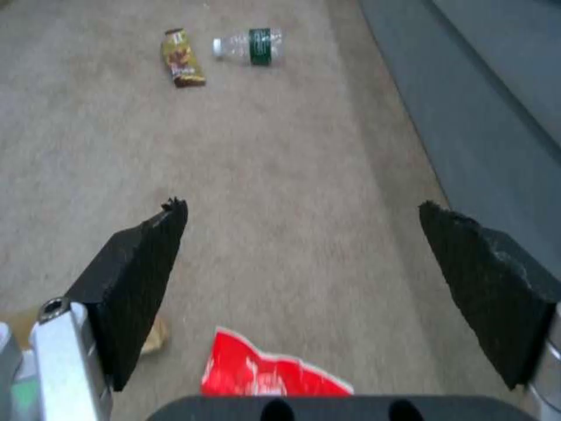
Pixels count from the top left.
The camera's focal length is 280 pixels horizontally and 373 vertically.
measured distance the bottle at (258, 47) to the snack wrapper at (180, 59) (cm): 18.8
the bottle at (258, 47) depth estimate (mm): 690
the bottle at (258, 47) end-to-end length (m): 0.173
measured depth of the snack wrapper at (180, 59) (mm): 677
